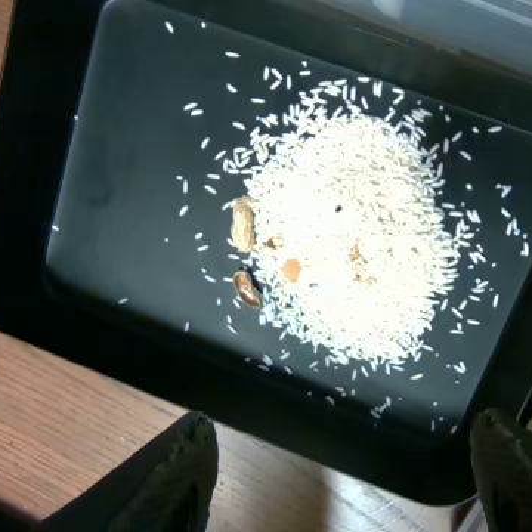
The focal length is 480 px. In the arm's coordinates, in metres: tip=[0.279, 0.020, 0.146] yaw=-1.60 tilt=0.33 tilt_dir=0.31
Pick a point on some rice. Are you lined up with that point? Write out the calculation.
Rice: at (343, 259)
Going straight down, the gripper lands at: (371, 290)
Gap right in the image ≈ -0.014 m
Gap up in the image ≈ 0.017 m
Image right, in the arm's axes = (cos(yaw), sin(yaw)) = (cos(-1.60), sin(-1.60)) = (-0.029, -1.000)
Image up, in the arm's axes = (-sin(yaw), cos(yaw)) = (1.000, -0.029)
Move = gap right × image right + gap up × image up = -0.014 × (-0.029, -1.000) + 0.017 × (1.000, -0.029) = (0.017, 0.014) m
New position = tip + move = (0.279, 0.020) + (0.017, 0.014) = (0.296, 0.034) m
Distance to move = √(0.017² + 0.014²) = 0.022 m
Lined up (within 0.02 m)? 0.022 ≥ 0.02, so no
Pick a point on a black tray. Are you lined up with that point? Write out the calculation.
Black tray: at (25, 281)
Going straight down, the gripper lands at: (371, 290)
Gap right in the image ≈ -0.193 m
Gap up in the image ≈ -0.001 m
Image right, in the arm's axes = (cos(yaw), sin(yaw)) = (cos(-1.60), sin(-1.60)) = (-0.029, -1.000)
Image up, in the arm's axes = (-sin(yaw), cos(yaw)) = (1.000, -0.029)
Move = gap right × image right + gap up × image up = -0.193 × (-0.029, -1.000) + (-0.001) × (1.000, -0.029) = (0.005, 0.193) m
New position = tip + move = (0.279, 0.020) + (0.005, 0.193) = (0.284, 0.213) m
Distance to move = √(0.005² + 0.193²) = 0.193 m
Lined up (within 0.02 m)? 0.193 ≥ 0.02, so no
